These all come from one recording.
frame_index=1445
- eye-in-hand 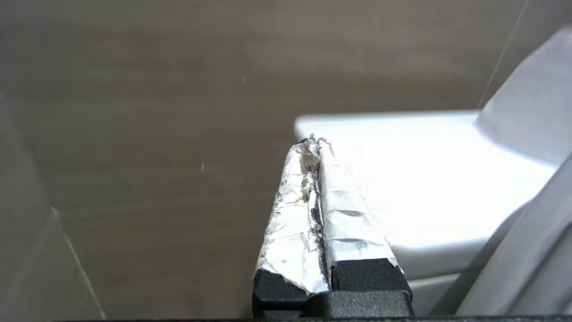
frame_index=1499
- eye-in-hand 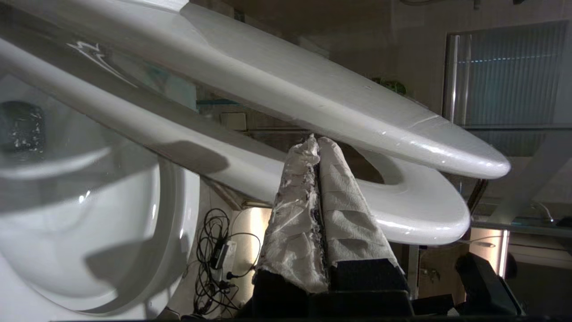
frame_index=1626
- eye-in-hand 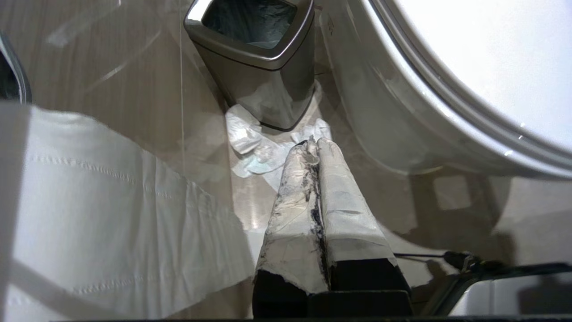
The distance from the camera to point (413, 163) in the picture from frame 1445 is 20.2 cm.
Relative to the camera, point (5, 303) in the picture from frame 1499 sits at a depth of 30.1 cm.
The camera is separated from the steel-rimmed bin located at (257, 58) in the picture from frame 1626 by 52.6 cm.
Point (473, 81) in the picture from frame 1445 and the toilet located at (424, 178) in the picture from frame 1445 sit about 36.1 cm from each other.
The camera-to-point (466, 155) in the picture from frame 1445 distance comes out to 22.0 cm.
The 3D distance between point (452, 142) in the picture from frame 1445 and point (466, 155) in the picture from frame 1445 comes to 2.0 cm.
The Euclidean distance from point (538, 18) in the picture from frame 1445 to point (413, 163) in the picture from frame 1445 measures 42.6 cm.
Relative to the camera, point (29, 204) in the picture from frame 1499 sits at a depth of 44.5 cm.
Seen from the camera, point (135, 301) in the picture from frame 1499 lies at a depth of 45.7 cm.
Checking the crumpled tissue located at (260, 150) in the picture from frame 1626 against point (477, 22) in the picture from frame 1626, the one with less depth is point (477, 22) in the picture from frame 1626.
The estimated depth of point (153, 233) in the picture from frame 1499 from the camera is 53.9 cm.
